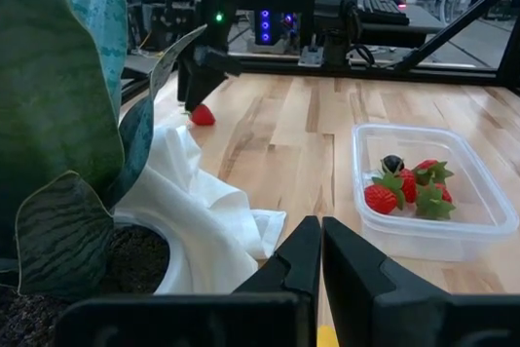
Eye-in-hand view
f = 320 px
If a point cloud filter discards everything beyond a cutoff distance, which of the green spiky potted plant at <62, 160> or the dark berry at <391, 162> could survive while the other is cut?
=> the green spiky potted plant
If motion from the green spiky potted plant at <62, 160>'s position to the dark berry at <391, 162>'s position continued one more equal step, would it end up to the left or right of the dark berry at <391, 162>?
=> right
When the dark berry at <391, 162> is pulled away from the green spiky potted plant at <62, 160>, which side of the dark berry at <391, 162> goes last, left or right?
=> left
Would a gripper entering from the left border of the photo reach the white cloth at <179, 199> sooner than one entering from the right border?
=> yes
